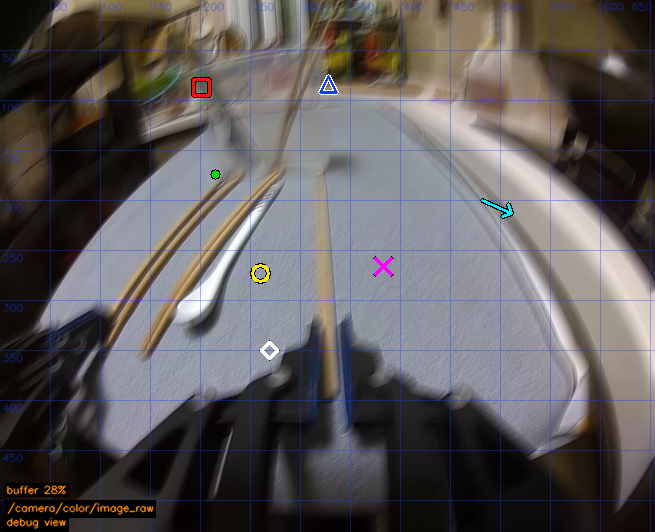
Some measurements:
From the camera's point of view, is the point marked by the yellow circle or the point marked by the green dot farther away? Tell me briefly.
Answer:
The point marked by the green dot is more distant.
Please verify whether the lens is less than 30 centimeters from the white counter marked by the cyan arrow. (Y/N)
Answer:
Y
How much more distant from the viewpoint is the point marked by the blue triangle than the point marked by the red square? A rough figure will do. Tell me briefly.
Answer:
About 57 centimeters.
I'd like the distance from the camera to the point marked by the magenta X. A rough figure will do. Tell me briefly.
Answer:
16 centimeters from the camera.
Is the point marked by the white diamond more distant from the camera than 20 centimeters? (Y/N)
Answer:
N
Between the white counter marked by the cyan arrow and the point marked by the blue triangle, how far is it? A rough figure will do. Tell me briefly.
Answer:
About 90 centimeters, straight-line.
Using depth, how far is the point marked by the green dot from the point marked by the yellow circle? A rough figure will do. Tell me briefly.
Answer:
It comes to 22 centimeters.
